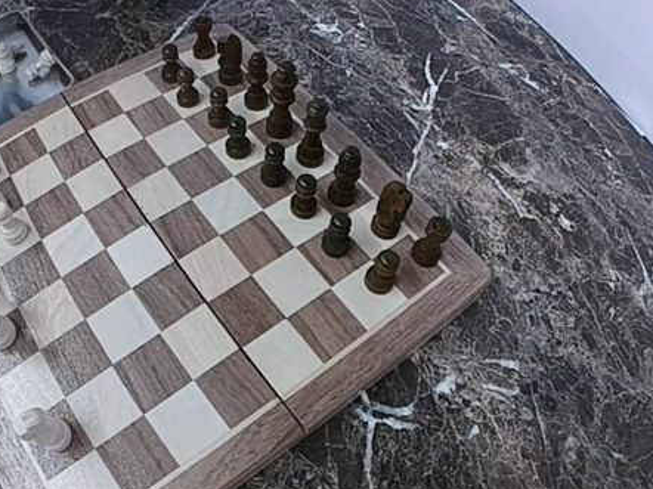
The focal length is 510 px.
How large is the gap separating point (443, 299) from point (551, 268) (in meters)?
0.105

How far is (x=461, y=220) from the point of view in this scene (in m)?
0.336

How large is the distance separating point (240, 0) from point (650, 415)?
486 millimetres

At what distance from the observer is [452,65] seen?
427 millimetres

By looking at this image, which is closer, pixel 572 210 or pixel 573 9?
pixel 572 210

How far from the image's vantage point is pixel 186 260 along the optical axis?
266 millimetres

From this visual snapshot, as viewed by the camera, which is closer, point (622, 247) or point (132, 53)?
point (622, 247)

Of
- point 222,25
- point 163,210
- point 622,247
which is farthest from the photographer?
point 222,25

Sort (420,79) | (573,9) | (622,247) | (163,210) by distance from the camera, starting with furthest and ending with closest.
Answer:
(573,9) → (420,79) → (622,247) → (163,210)

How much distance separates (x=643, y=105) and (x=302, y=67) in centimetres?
35.0

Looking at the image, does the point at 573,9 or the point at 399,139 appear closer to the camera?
the point at 399,139

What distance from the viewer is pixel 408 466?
0.814ft

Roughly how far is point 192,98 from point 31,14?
0.263 m

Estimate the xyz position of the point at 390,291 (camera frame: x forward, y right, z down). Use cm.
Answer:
(27.2, 3.5, 2.5)

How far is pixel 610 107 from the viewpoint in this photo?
1.439ft

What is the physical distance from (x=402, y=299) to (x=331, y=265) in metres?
0.043

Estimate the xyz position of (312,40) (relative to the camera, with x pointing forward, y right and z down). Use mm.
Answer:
(420, -12, -179)

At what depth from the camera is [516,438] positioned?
26.2 cm

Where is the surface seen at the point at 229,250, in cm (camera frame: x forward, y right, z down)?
(27.3, -5.3, 0.3)

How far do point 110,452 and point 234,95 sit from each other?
0.241m

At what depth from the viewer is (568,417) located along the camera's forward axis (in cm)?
27.1

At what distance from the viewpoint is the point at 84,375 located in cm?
22.6

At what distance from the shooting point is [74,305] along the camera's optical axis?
0.245 meters
